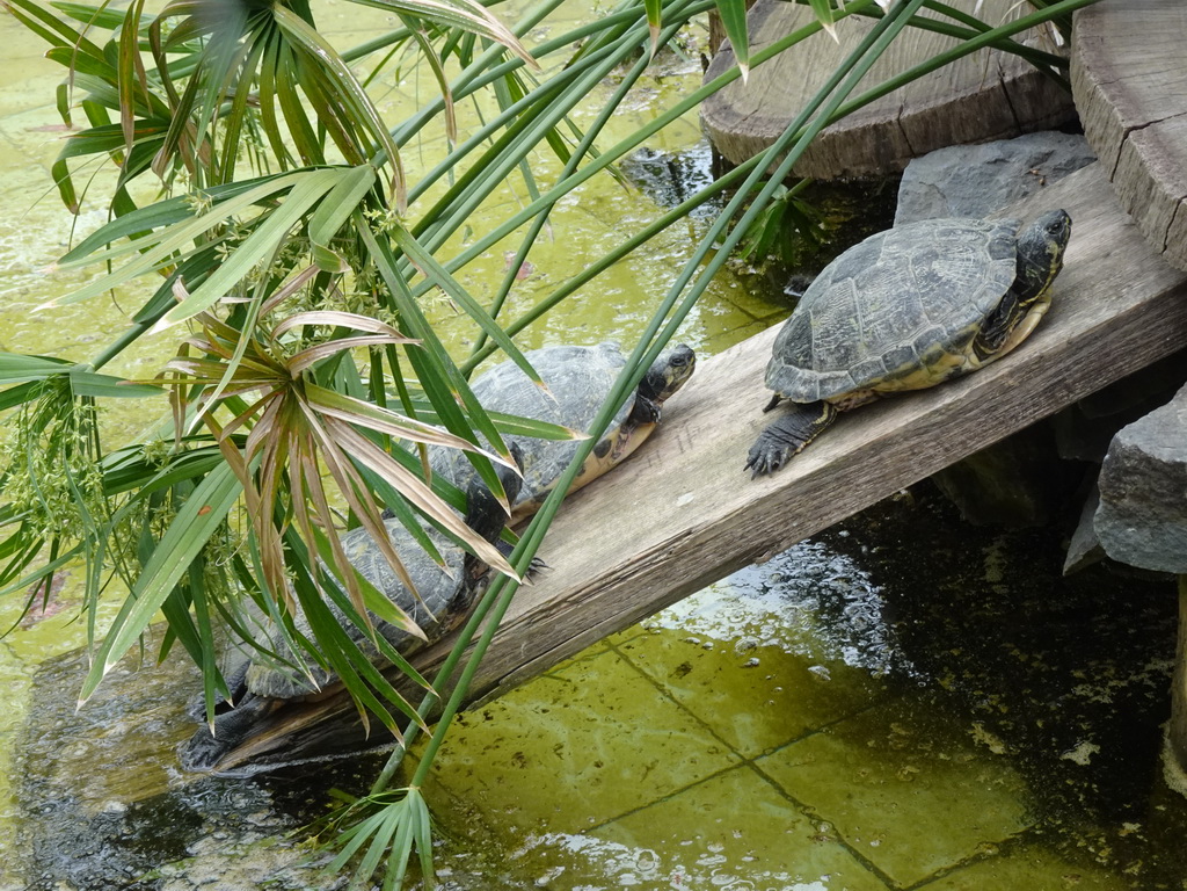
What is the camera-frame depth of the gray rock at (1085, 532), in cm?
249.0
